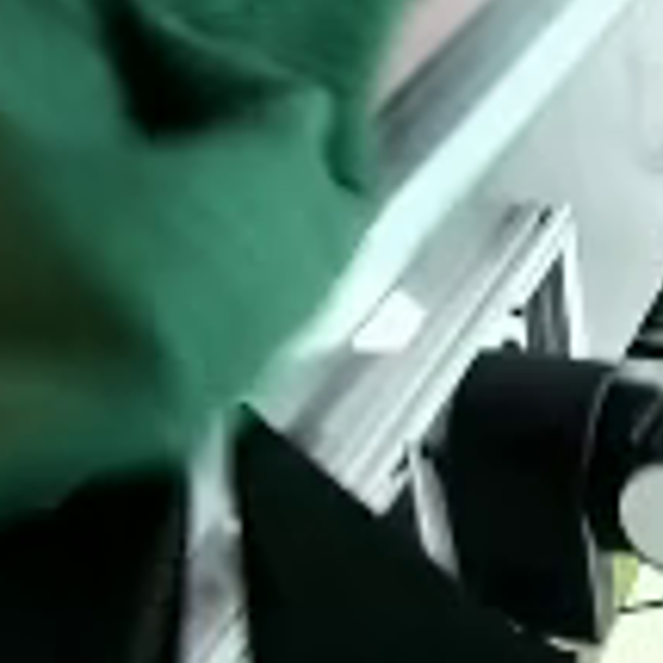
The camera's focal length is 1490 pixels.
What distance separates the point at (430, 461) from the camera?
A: 72.1 cm
B: 38.1 cm
Answer:
A
What's the range from the camera to the point at (647, 89)?
A: 49.6 cm
B: 106.9 cm
Answer:
B
distance from camera to the point at (517, 585)?
A: 142.1 cm
B: 267.0 cm
C: 75.6 cm
D: 40.2 cm
Answer:
C
The point at (659, 65) is how far from the camera?
A: 156.4 cm
B: 323.2 cm
C: 108.8 cm
D: 224.8 cm
Answer:
C
What's the distance to the point at (504, 120) from the camera position?
A: 122.9 cm
B: 82.6 cm
Answer:
B
quick q: the point at (480, 207) under 100 cm from the cam?
A: Yes
B: No
Answer:
A
